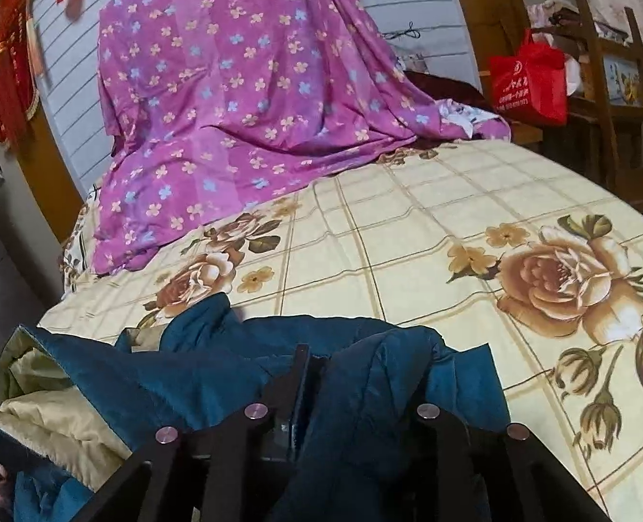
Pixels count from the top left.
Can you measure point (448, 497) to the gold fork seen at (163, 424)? I can't find the gold fork in this picture.
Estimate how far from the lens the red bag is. 644 millimetres.
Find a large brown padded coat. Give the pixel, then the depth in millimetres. I can't answer that: there isn't a large brown padded coat in the photo.
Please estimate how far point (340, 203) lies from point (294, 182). 352 millimetres.
